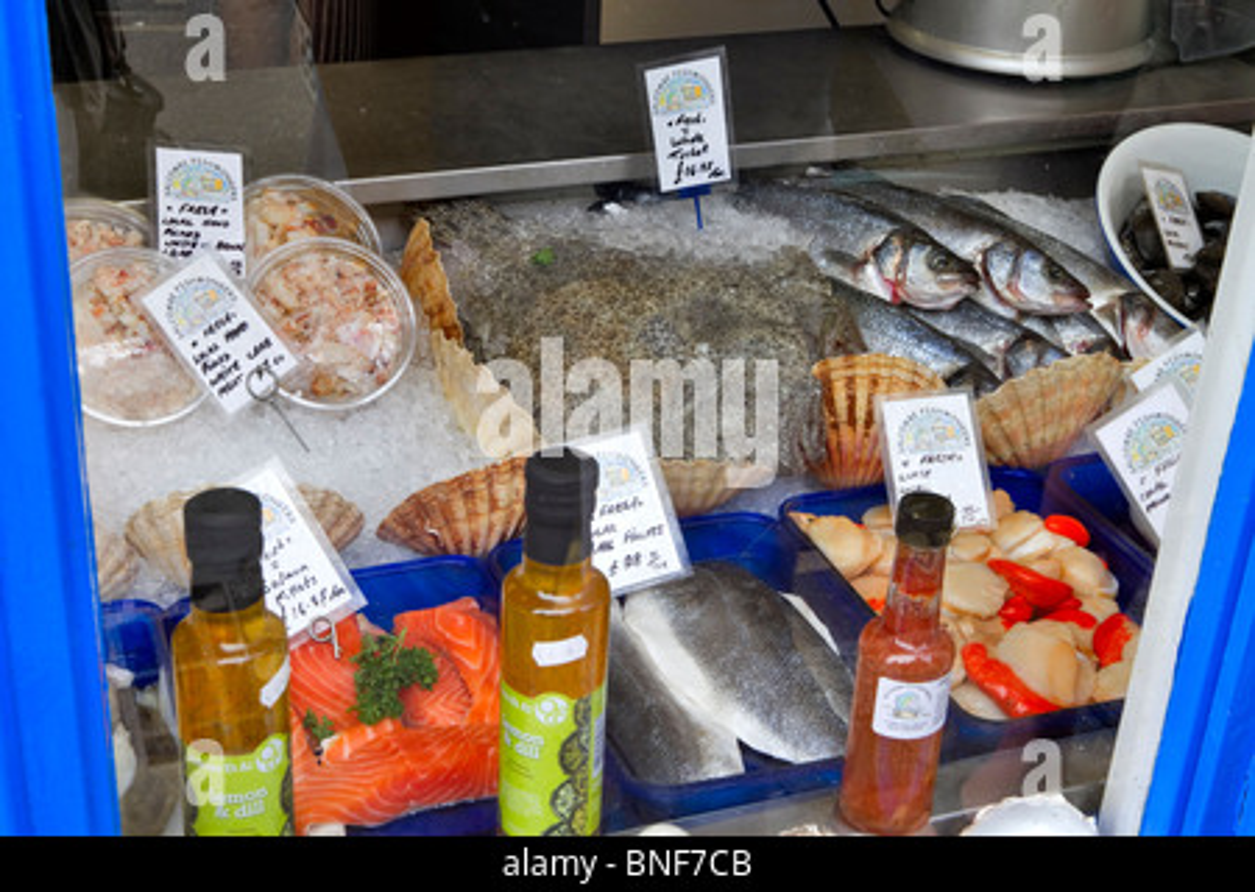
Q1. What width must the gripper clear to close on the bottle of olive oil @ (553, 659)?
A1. The breadth of the bottle of olive oil @ (553, 659) is about 0.052 m.

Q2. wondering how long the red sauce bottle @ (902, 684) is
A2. The actual length of the red sauce bottle @ (902, 684) is close to 0.184 m.

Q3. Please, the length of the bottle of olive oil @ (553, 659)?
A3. Lengthwise, the bottle of olive oil @ (553, 659) comes in at around 0.193 m.

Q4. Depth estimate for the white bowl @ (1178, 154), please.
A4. The depth at the white bowl @ (1178, 154) is 1.935 m.

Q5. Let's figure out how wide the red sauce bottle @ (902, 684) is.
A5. The width across the red sauce bottle @ (902, 684) works out to 0.050 m.

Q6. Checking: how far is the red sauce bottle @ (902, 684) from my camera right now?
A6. From the viewpoint of this photo, the red sauce bottle @ (902, 684) is 1.152 m away.

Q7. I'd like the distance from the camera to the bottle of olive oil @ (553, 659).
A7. The range from the camera to the bottle of olive oil @ (553, 659) is 1.078 m.

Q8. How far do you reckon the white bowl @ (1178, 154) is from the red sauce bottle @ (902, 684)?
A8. The estimated distance from the red sauce bottle @ (902, 684) to the white bowl @ (1178, 154) is 0.940 m.

